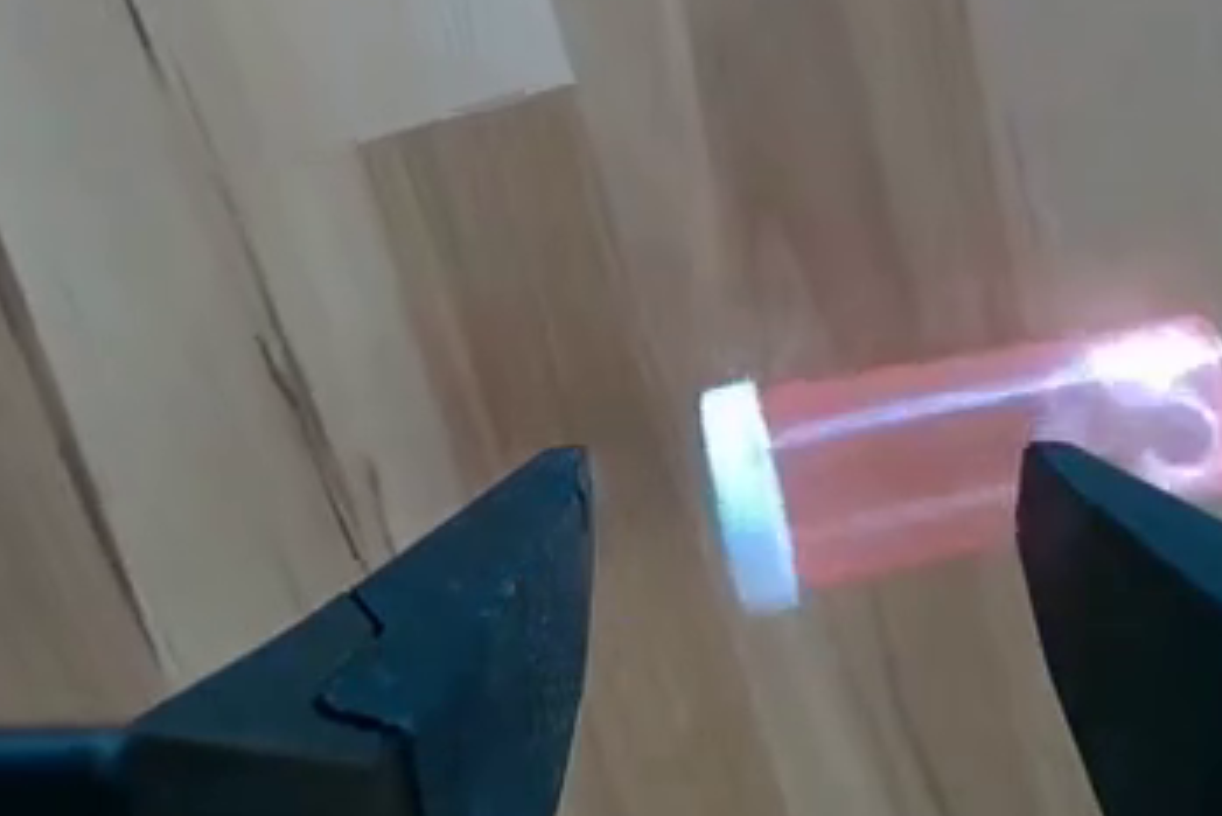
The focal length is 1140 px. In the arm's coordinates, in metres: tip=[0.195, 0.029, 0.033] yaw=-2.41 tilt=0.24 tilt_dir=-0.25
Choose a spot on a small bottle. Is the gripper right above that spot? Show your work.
Small bottle: pixel (975, 460)
Going straight down, the gripper lands at: (839, 394)
Offset right in the picture ≈ 0.017 m
Offset up in the picture ≈ -0.008 m
Picture right, in the arm's axes = (cos(yaw), sin(yaw)) = (cos(-2.41), sin(-2.41)) = (-0.744, -0.668)
Picture up, in the arm's axes = (-sin(yaw), cos(yaw)) = (0.668, -0.744)
Move = offset right × picture right + offset up × picture up = 0.017 × (-0.744, -0.668) + (-0.008) × (0.668, -0.744) = (-0.018, -0.005) m
New position = tip + move = (0.195, 0.029) + (-0.018, -0.005) = (0.177, 0.024) m
Length of the move = √((-0.018)² + (-0.005)²) = 0.019 m
Lined up (within 0.02 m)? 0.019 < 0.02, so yes
